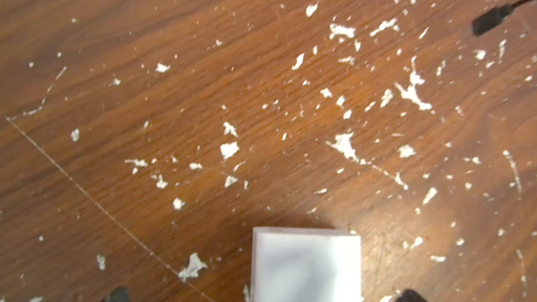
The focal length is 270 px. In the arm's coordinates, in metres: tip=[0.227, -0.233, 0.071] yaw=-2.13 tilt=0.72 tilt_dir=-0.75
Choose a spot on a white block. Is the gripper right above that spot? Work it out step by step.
White block: at (307, 298)
Where the gripper would land: (251, 278)
Error right in the picture ≈ 0.023 m
Error up in the picture ≈ -0.007 m
Picture right, in the arm's axes = (cos(yaw), sin(yaw)) = (cos(-2.13), sin(-2.13)) = (-0.531, -0.848)
Picture up, in the arm's axes = (-sin(yaw), cos(yaw)) = (0.848, -0.531)
Move = error right · picture right + error up · picture up = 0.023 · (-0.531, -0.848) + (-0.007) · (0.848, -0.531) = (-0.018, -0.016) m
Goal = tip + move = (0.227, -0.233) + (-0.018, -0.016) = (0.209, -0.249) m
Distance to move = √((-0.018)² + (-0.016)²) = 0.024 m
Lined up (within 0.02 m)? 0.024 ≥ 0.02, so no
